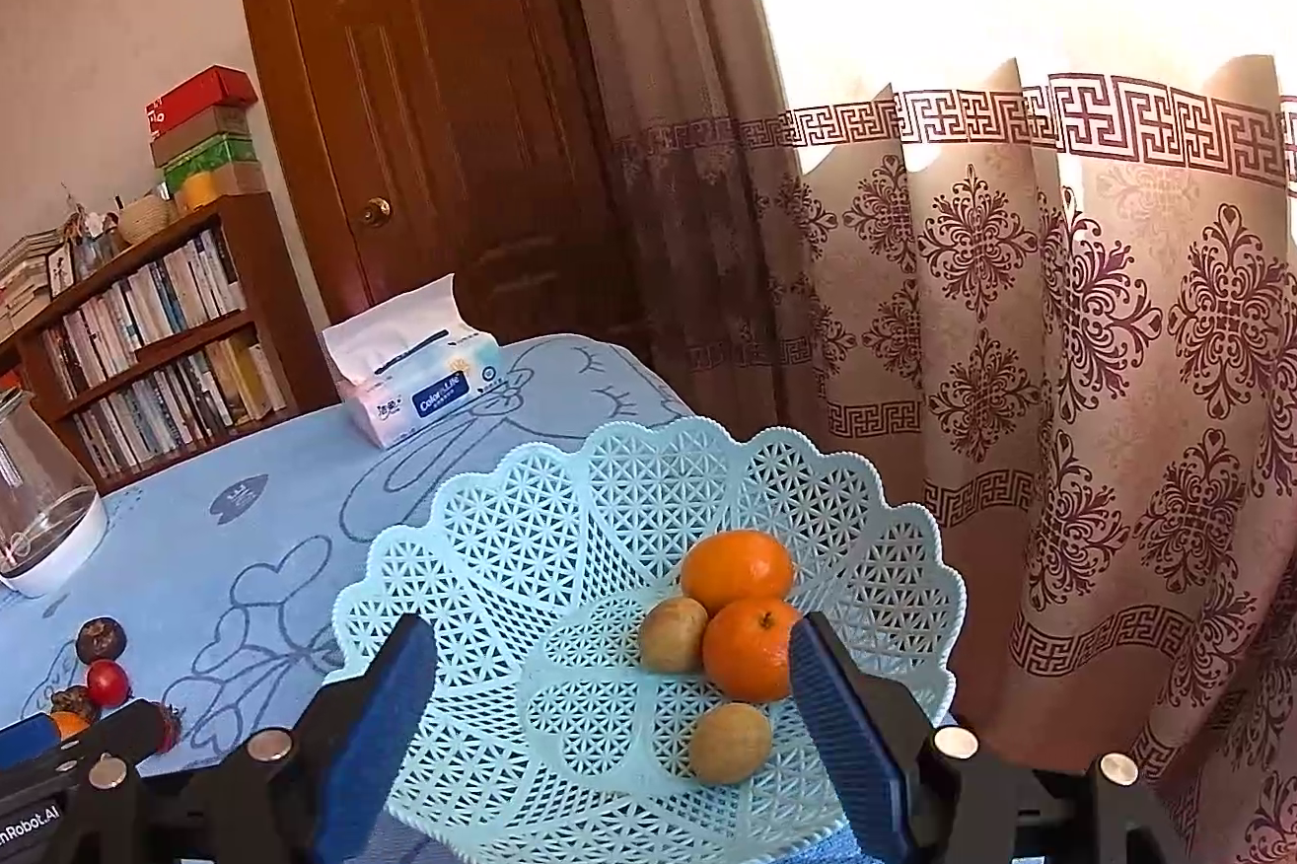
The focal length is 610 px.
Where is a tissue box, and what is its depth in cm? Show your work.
Pixel: (441, 375)
Endpoints: (352, 414), (501, 360)
Size in the image = sqrt((501 - 352)**2 + (414 - 360)**2) = 158 px
Physical size ~ 13.1 cm
Distance = focal length * physical size / size in the image = 610 * 13.1 / 158 = 50.6 cm
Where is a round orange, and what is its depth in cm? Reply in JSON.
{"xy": [748, 638], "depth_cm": 19.3}
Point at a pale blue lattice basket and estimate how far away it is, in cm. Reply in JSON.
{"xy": [544, 762], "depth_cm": 19.7}
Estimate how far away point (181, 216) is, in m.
1.04
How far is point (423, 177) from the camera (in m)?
1.27
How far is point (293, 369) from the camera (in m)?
1.25
